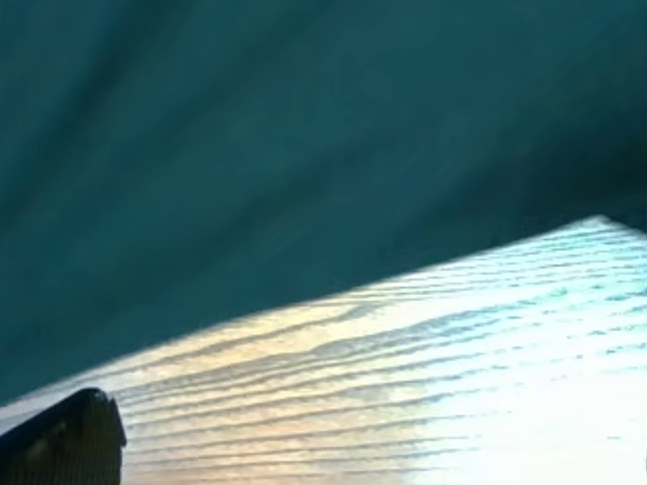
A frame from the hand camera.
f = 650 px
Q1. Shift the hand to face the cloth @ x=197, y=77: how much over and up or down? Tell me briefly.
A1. You'd go 7.9 centimeters to the left and 0.1 centimeters up.

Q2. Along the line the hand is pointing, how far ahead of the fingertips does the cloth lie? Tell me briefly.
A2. About 19.2 centimeters, forward only.

